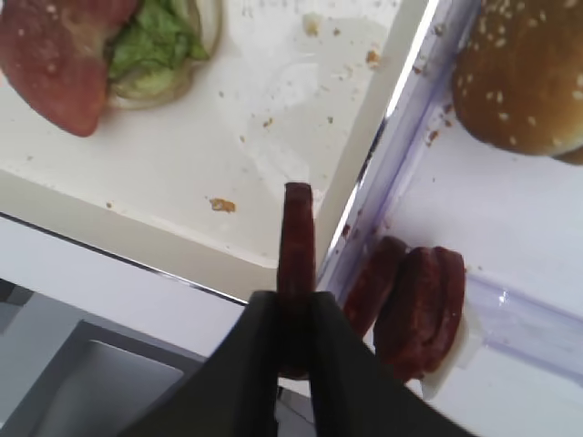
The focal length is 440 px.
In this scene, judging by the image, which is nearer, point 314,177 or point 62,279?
point 314,177

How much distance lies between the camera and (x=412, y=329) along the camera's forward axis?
0.578 feet

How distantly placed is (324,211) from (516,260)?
0.325ft

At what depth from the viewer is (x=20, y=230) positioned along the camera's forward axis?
0.816ft

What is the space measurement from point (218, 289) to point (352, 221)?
0.076m

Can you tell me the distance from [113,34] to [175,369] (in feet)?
1.180

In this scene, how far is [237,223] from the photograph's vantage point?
9.13 inches

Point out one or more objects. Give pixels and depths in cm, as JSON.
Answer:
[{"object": "tray", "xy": [228, 137], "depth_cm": 21.6}, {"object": "meat patty", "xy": [295, 238], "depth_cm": 11.3}, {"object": "sesame bun", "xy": [525, 73], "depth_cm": 12.8}]

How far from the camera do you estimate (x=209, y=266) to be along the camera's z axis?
0.230 meters

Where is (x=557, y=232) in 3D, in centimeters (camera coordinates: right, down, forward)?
(12.8, 1.4, 21.7)

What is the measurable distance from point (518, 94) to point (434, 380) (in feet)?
0.385

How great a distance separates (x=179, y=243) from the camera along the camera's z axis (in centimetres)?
23.5

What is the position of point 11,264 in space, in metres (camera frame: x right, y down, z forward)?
(-0.162, 0.034, 0.258)

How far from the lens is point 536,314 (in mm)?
233

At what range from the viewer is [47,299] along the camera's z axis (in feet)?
1.618

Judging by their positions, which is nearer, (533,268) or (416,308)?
(416,308)

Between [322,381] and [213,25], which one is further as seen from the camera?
[213,25]

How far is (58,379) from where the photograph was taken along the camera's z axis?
409 mm
